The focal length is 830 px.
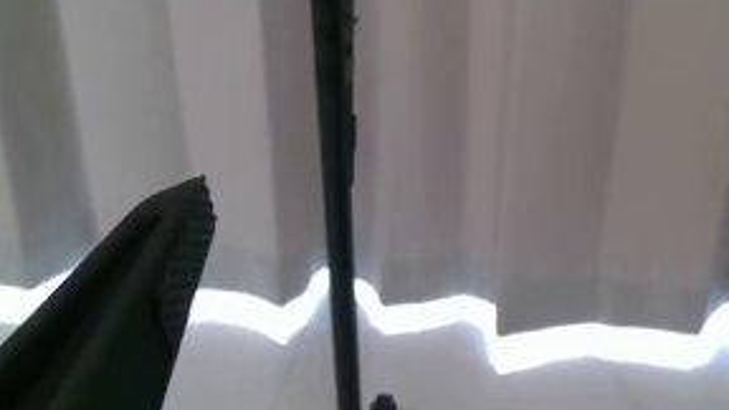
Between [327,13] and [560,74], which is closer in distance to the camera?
[327,13]

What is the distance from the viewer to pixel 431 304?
1256 millimetres

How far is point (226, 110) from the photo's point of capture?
1147 mm

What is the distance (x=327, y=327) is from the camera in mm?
1245

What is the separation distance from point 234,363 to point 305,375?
0.103 m

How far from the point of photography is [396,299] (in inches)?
49.63

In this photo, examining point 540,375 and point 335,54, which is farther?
point 540,375

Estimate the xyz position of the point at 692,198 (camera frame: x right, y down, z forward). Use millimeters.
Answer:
(455, -9, 1100)

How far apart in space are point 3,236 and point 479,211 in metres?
0.717

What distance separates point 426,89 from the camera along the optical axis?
44.33 inches

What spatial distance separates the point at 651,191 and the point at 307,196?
0.491 meters

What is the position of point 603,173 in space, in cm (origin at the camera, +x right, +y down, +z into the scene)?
(33.4, -4.4, 111.9)

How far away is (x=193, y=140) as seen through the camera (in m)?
1.181

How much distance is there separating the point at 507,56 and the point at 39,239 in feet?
2.493

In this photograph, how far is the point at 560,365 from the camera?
116.6cm

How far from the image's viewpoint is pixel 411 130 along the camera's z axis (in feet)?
3.783

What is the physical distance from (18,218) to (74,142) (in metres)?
0.148

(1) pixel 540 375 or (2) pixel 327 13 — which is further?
(1) pixel 540 375

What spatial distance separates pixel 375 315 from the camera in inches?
49.16

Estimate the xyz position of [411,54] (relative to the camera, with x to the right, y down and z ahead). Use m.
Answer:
(0.066, -0.201, 1.107)

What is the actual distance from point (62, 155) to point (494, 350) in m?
0.695
